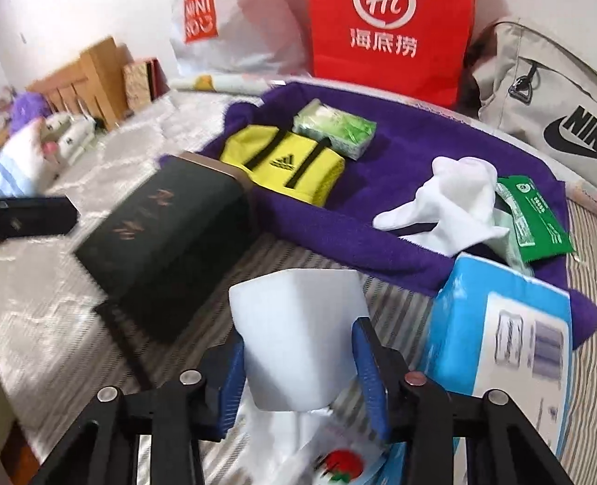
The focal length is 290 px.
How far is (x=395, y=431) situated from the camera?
6.1 cm

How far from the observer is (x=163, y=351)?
0.17 metres

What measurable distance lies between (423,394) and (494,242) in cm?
12.6

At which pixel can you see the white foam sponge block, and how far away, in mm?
(298, 334), 96 mm

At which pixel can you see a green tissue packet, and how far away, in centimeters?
(335,126), 26.6 centimeters

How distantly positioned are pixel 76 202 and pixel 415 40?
49.0 cm

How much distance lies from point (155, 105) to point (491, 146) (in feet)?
1.75

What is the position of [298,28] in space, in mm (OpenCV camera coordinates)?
(-1, -348, 369)

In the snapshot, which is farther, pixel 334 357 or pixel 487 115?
pixel 487 115

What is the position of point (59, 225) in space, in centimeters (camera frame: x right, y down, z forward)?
(-12.8, -1.0, 11.3)

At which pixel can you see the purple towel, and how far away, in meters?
(390, 177), 0.258 meters

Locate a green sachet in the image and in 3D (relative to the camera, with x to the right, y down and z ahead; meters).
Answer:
(534, 223), at (0.200, -0.018, 0.182)

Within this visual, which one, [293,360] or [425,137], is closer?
[293,360]

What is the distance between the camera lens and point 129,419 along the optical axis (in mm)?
60

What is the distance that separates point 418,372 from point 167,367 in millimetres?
162

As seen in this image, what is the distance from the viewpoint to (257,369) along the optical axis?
0.322 ft

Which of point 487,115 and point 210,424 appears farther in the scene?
point 487,115

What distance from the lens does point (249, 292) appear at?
0.10 meters

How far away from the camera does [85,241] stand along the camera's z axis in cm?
15.7

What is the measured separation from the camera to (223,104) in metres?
0.40

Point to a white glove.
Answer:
[450,209]

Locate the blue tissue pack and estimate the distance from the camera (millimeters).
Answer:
(501,330), 108 millimeters

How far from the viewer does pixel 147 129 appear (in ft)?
1.24
